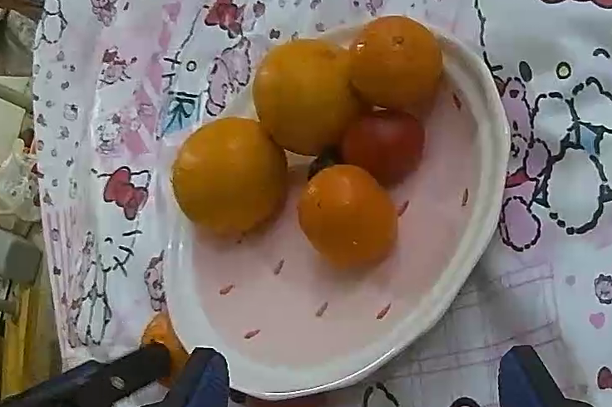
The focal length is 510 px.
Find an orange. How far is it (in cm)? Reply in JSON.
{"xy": [228, 173], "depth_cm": 24.6}
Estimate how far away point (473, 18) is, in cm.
23.0
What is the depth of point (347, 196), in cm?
20.9
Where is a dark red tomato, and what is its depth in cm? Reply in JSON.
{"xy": [385, 143], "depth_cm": 22.7}
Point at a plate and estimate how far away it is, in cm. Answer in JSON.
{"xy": [298, 326], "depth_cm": 23.9}
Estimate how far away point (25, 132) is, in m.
2.126
